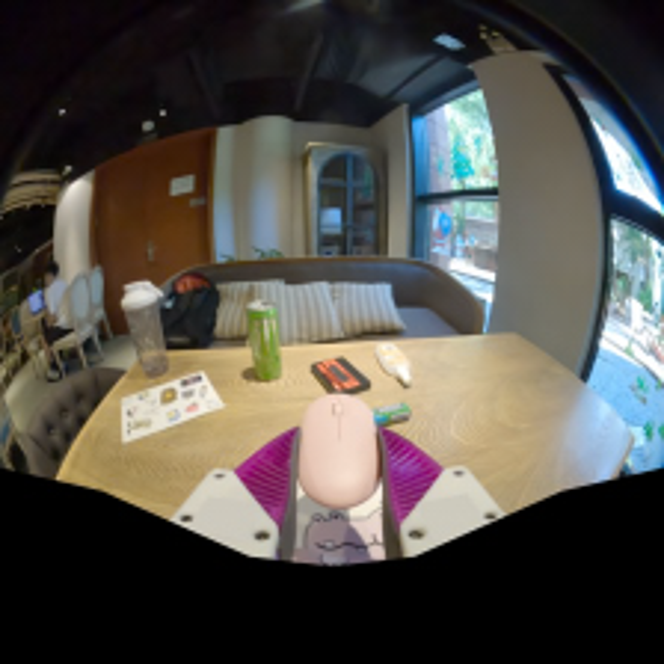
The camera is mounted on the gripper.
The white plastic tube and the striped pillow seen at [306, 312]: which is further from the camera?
the striped pillow
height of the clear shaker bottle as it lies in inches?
7.9 in
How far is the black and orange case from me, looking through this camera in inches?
19.8 in
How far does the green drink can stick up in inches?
5.8 in
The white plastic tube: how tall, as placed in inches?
0.8 in
